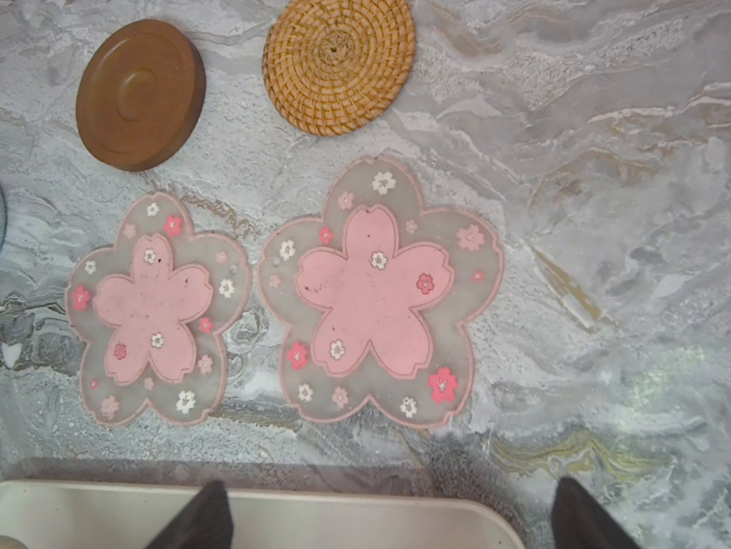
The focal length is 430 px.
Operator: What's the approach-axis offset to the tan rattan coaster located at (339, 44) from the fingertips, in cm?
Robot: 25.4 cm
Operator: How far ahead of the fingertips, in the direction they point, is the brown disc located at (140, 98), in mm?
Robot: 282 mm
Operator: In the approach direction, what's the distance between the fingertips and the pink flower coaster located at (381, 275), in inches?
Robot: 6.6 in
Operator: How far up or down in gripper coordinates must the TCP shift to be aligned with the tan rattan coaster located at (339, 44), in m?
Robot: 0.078 m up
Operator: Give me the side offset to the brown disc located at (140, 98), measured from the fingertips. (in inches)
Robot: 7.2 in to the left
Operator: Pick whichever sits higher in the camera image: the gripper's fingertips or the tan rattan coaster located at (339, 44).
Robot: the tan rattan coaster located at (339, 44)
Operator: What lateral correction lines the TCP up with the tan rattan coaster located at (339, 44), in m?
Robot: 0.028 m to the left
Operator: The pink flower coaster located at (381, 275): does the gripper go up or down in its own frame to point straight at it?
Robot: down
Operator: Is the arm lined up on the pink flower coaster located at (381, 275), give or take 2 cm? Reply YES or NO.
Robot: NO
